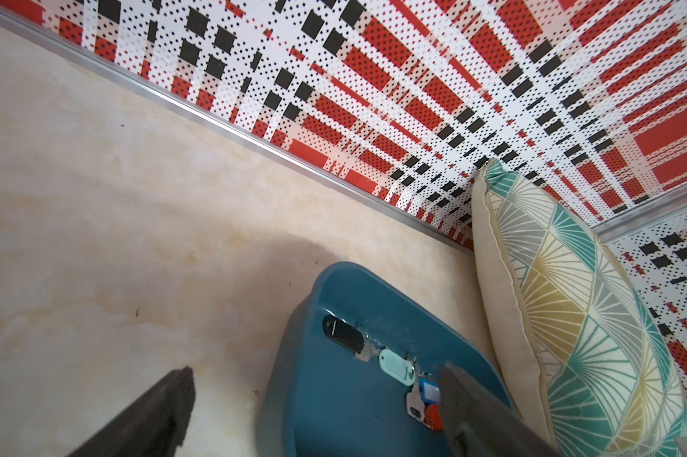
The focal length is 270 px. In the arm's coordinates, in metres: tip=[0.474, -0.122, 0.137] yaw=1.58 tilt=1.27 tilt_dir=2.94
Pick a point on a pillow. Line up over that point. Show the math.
Pillow: pixel (586, 365)
Going straight down, the gripper lands at: (207, 429)
Offset right in the picture ≈ 0.365 m
Offset up in the picture ≈ 0.066 m
Picture right, in the arm's axes = (cos(yaw), sin(yaw)) = (cos(1.58), sin(1.58)) = (-0.009, 1.000)
Picture up, in the arm's axes = (-sin(yaw), cos(yaw)) = (-1.000, -0.009)
Move = offset right · picture right + offset up · picture up = 0.365 · (-0.009, 1.000) + 0.066 · (-1.000, -0.009) = (-0.069, 0.364) m
New position = tip + move = (0.474, -0.122) + (-0.069, 0.364) = (0.405, 0.242) m
Distance to move = √((-0.069)² + 0.364²) = 0.370 m
Lined up before moving (within 0.02 m)? 0.370 ≥ 0.02, so no
